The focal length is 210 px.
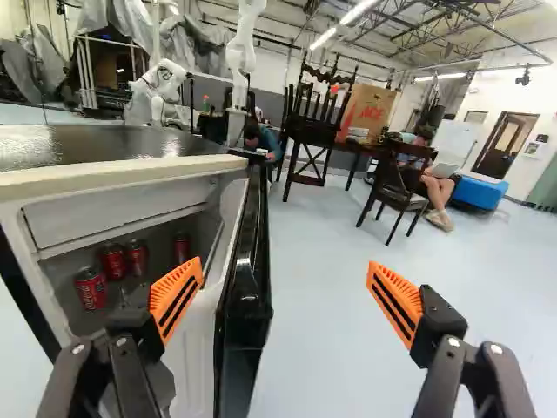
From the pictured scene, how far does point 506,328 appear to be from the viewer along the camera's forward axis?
128.3cm

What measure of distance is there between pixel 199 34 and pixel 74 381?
424.9 centimetres

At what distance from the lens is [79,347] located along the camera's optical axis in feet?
0.322

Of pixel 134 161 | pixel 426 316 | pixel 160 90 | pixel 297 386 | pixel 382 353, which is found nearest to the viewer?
pixel 426 316

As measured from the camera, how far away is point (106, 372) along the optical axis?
3.98 inches

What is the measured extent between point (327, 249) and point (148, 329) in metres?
1.647

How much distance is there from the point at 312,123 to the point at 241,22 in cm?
95.7

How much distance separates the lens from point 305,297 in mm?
1201

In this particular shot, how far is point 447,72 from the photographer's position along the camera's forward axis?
20.320ft

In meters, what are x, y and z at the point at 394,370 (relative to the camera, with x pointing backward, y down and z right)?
(-0.932, 0.692, 0.484)

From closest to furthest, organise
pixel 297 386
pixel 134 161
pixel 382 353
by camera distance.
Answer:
pixel 134 161 → pixel 297 386 → pixel 382 353

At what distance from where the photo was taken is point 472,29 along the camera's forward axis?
15.387ft

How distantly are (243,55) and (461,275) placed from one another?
248.9 cm

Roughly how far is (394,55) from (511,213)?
18.295 feet

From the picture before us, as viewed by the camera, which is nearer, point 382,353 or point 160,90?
point 382,353

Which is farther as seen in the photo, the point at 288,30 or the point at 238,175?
the point at 288,30

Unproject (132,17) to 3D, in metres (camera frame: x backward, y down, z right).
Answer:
(-3.467, -3.485, -2.706)

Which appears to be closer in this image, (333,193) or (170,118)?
(170,118)

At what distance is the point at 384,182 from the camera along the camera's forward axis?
201.0cm

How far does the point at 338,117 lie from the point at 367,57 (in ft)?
20.961

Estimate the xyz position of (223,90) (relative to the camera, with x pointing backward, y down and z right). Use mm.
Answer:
(-3083, -1902, -963)

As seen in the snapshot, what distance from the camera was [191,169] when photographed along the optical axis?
40.5 centimetres

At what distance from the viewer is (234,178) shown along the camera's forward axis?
575 mm
